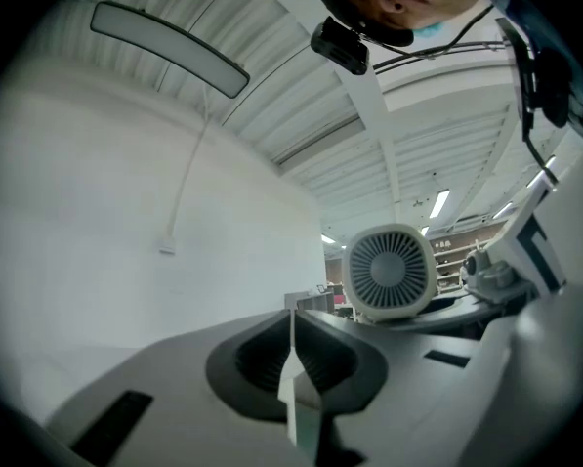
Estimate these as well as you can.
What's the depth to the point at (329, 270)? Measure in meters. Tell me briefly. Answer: I'd estimate 3.96 meters.
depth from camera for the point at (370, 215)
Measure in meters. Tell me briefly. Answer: Approximately 3.26 meters.
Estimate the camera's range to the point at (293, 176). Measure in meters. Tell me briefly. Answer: 2.02 meters or so.
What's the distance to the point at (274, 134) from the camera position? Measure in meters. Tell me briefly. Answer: 1.38 meters, roughly.
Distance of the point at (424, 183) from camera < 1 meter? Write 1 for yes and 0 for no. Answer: 0
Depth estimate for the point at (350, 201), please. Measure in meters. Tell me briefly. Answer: Roughly 2.70 meters.
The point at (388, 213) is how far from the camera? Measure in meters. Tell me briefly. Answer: Estimated at 3.16 meters.
